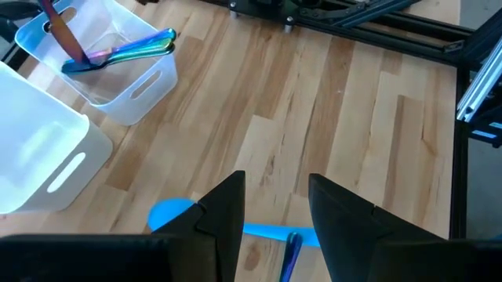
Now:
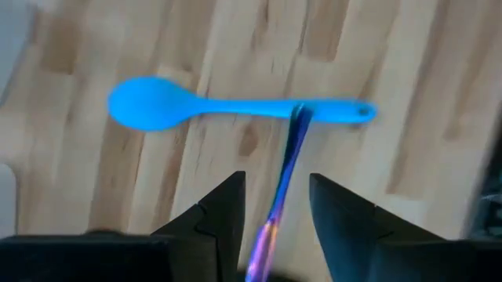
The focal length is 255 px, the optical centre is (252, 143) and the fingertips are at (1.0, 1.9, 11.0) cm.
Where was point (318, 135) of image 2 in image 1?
[307, 258]
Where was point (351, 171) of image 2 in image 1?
out of view
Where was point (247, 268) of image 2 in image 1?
out of view
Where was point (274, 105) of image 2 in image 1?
[274, 230]
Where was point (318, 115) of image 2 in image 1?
[307, 241]
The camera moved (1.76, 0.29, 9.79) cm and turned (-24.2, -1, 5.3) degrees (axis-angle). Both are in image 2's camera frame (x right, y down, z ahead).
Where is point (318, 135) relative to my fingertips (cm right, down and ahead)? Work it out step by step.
Same point in image 1: (307, 258)
Lens distortion: small
Corrected for the turn = (307, 258) rotated by (24.2, 1, -5.3) degrees = (312, 139)
Disparity in x = 312 - 318 = -6 px, too small to triangulate
Depth ~ 26.9 cm
Right of the camera = (x - centre x) * depth / focal length = (318 - 252) * 26.9 / 255 = 7.0 cm
Down from the camera = (y - centre y) * depth / focal length = (135 - 143) * 26.9 / 255 = -0.8 cm
From the fingertips = (right, down, depth) - fingertips = (7.0, -0.8, 26.9) - (1.0, 1.9, 11.0) = (6.0, -2.7, 15.9) cm
Is that point where the fingertips would close? no
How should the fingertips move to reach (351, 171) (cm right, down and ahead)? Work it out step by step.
Same point in image 1: out of view, so can't triangulate
Depth ~ 27.1 cm
Right of the camera = (x - centre x) * depth / focal length = (351 - 252) * 27.1 / 255 = 10.5 cm
Down from the camera = (y - centre y) * depth / focal length = (171 - 143) * 27.1 / 255 = 3.0 cm
From the fingertips = (right, down, depth) - fingertips = (10.5, 3.0, 27.1) - (1.0, 1.9, 11.0) = (9.5, 1.1, 16.1) cm
Is that point where the fingertips would close? no
